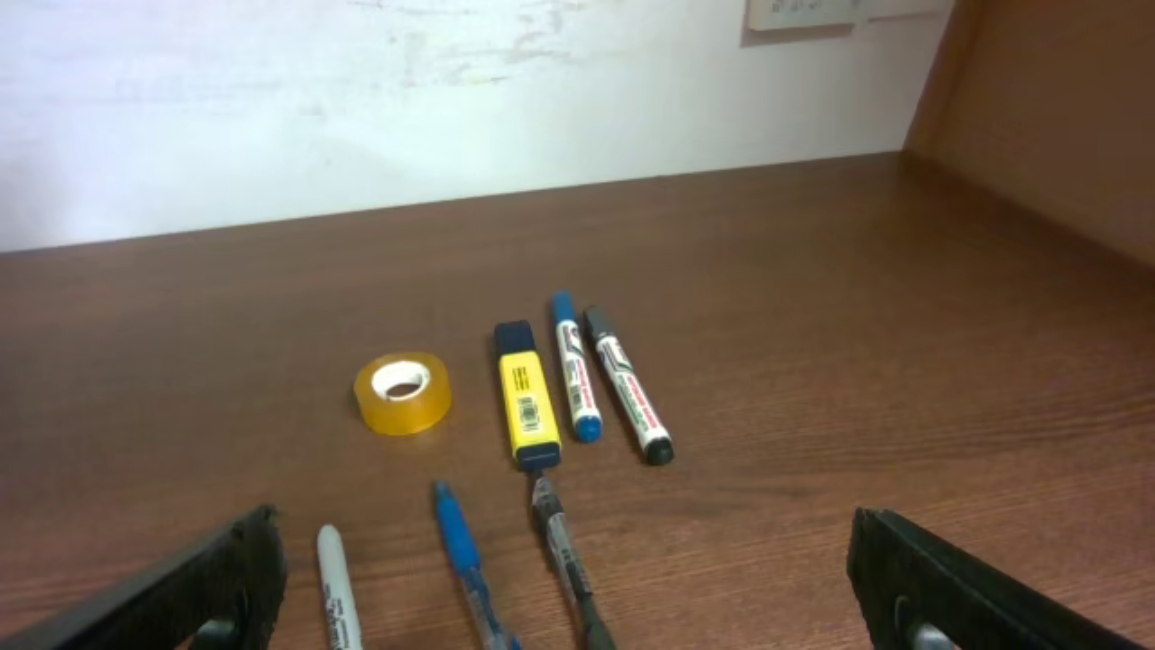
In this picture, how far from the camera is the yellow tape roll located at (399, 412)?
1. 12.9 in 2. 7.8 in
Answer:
1. 12.9 in
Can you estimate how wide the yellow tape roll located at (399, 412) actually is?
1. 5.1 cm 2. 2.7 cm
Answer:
1. 5.1 cm
